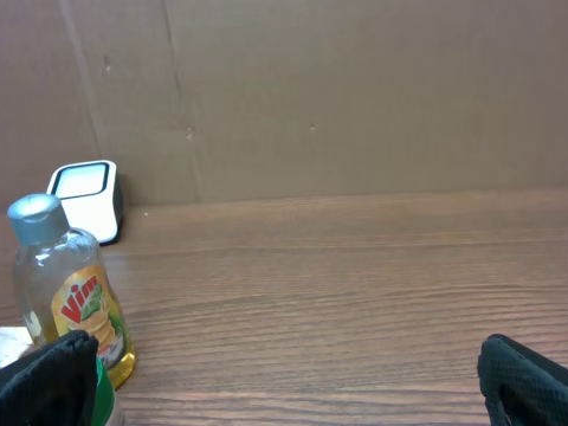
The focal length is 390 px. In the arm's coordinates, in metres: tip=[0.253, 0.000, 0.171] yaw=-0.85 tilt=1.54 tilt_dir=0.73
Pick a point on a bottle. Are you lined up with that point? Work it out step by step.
Bottle: pixel (66, 299)
Spot straight below the gripper: below the picture
Error right in the picture ≈ -0.165 m
Error up in the picture ≈ 0.137 m
Picture right, in the arm's axes = (cos(yaw), sin(yaw)) = (cos(-0.85), sin(-0.85)) = (0.660, -0.751)
Picture up, in the arm's axes = (-sin(yaw), cos(yaw)) = (0.751, 0.660)
Move = error right × picture right + error up × picture up = -0.165 × (0.660, -0.751) + 0.137 × (0.751, 0.660) = (-0.006, 0.214) m
New position = tip + move = (0.253, 0.000) + (-0.006, 0.214) = (0.247, 0.214) m
Distance to move = √((-0.006)² + 0.214²) = 0.214 m
Lined up (within 0.02 m)? 0.214 ≥ 0.02, so no
